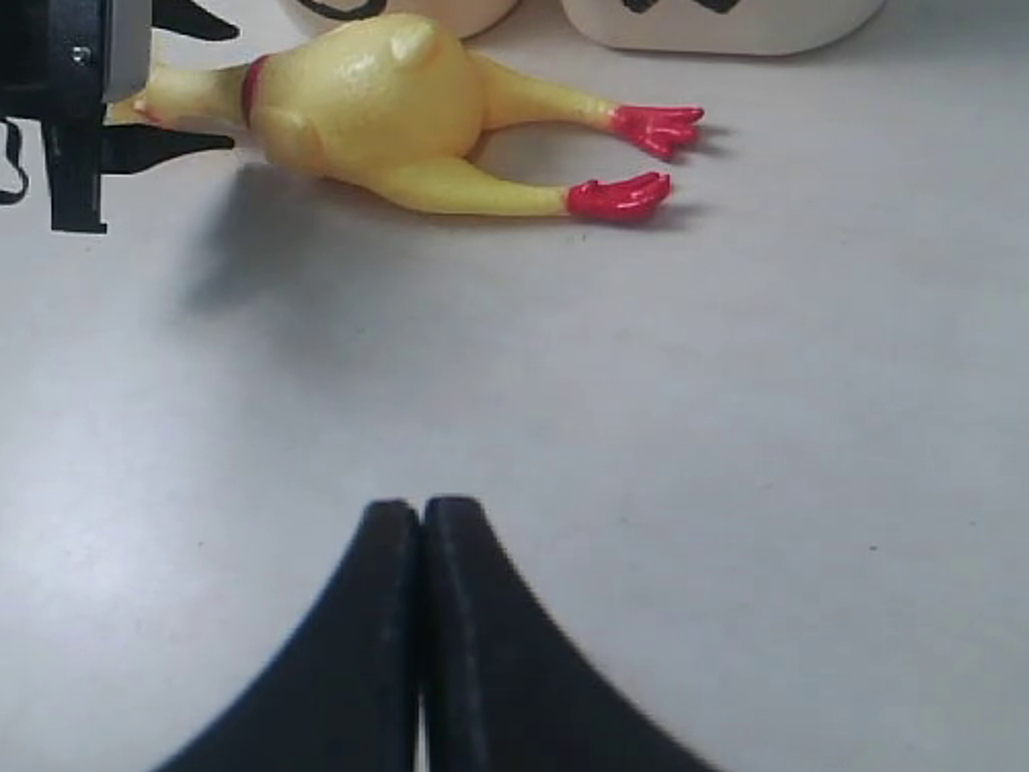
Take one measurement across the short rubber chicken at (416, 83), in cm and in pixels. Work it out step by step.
Physical size ≈ 8.4 cm
Edges: (383, 196), (435, 23)
Apparent size = √((435 − 383)² + (196 − 23)²) = 181 px
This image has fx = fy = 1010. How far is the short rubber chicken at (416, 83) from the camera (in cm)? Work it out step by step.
Depth = focal length × physical size ÷ apparent size = 1010 × 8.4 ÷ 181 = 46.9 cm
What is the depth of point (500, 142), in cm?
50.5
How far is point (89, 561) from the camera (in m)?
0.44
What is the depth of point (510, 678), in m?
0.08
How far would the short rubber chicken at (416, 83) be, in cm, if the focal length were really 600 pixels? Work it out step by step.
Depth = focal length × physical size ÷ apparent size = 600 × 8.4 ÷ 181 = 27.8 cm
